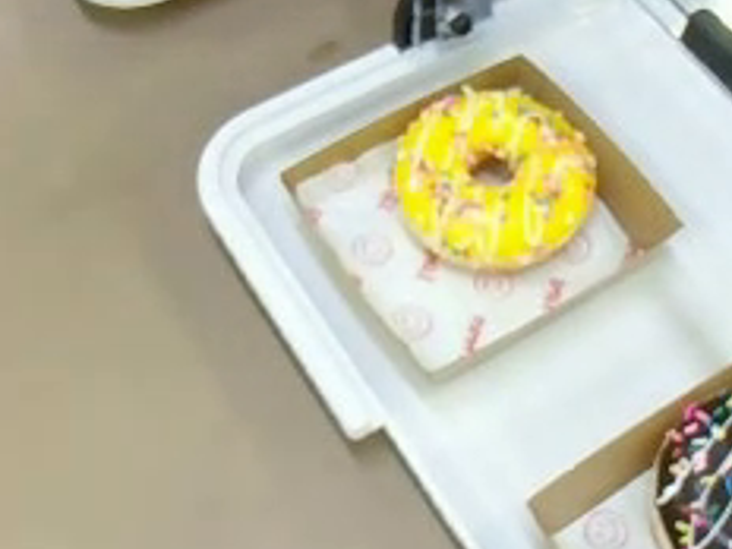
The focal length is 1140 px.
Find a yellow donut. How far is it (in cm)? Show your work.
Location: (496, 178)
Edges: (395, 179), (594, 179)
Apparent size = 594 − 395 = 199 px
True size ≈ 9.2 cm
Depth = focal length × true size ÷ apparent size = 1140 × 9.2 ÷ 199 = 52.7 cm
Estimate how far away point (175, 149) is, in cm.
57.0
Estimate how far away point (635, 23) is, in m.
0.609
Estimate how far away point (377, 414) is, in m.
0.474
